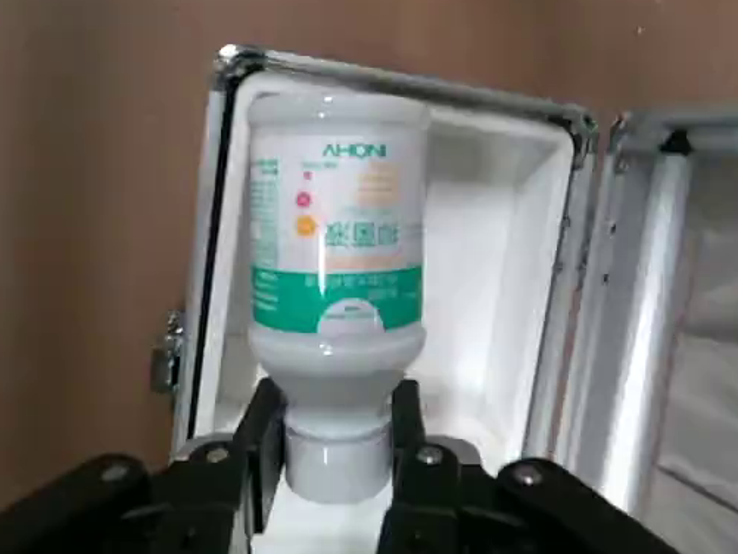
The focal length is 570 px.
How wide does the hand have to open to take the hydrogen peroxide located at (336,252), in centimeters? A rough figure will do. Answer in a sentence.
I'd put it at 4 cm.
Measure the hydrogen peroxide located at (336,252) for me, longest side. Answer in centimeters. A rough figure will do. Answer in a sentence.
I'd say 10 cm.
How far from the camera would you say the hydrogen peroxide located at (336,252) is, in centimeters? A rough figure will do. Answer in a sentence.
It's 13 cm away.
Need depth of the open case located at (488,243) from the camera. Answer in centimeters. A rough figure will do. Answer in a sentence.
It's roughly 28 cm from the lens.
